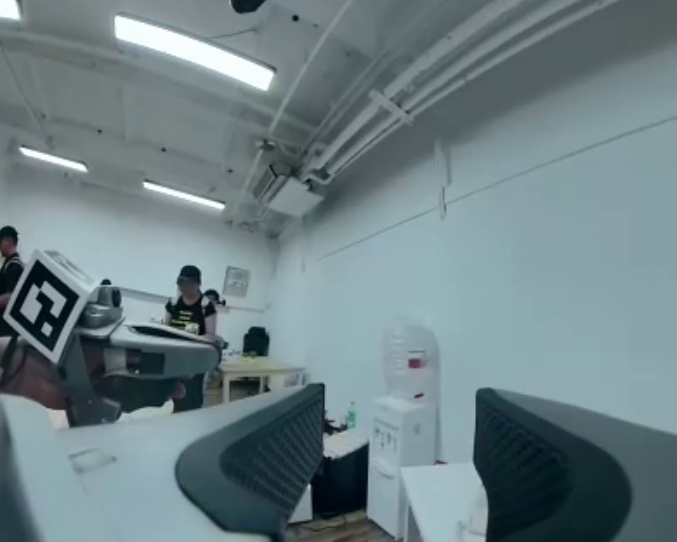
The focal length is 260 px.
What's the depth to the spot at pixel 271,251? Tell me briefly. About 5.56 metres.
How far away from the viewer does the spot at pixel 538,191 sit? Tell me briefly. Around 1.07 metres.
Would the spot at pixel 349,150 be more than 4 metres from the camera in this shot? No.
Do you think the spot at pixel 202,181 or the spot at pixel 252,348 is closer to the camera? Tell me briefly. The spot at pixel 202,181, I think.
Between the spot at pixel 271,251 and the spot at pixel 565,146, how far is it? Tell me briefly. Somewhere around 5.26 metres.
